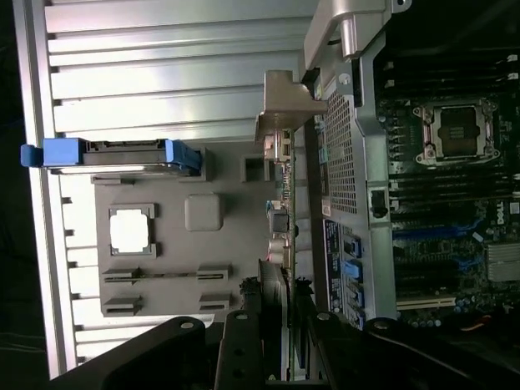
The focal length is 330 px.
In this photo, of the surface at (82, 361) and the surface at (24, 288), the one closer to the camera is the surface at (82, 361).
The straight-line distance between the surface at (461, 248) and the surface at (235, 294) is 10.9 in.
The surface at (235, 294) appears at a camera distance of 15.7 in.
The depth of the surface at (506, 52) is 15.0 in.
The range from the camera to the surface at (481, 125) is 15.1 in.
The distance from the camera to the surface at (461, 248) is 15.4 in.
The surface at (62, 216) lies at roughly 15.8 in from the camera.
